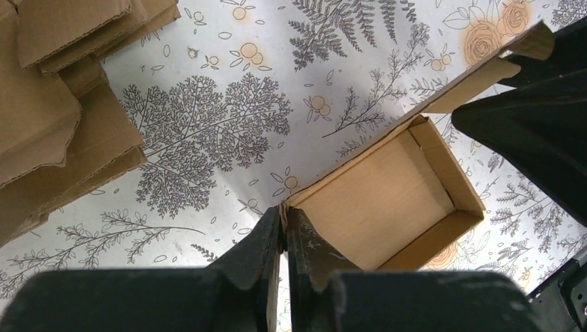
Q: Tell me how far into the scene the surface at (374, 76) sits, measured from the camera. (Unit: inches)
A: 9.7 in.
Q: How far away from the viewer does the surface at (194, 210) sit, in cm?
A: 21.9 cm.
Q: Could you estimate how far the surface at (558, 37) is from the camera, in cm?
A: 14.4 cm.
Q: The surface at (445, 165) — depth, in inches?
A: 9.5 in.
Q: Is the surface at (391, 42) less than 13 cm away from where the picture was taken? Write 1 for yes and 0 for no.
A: 0
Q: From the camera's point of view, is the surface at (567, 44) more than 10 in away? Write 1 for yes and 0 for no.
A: 0
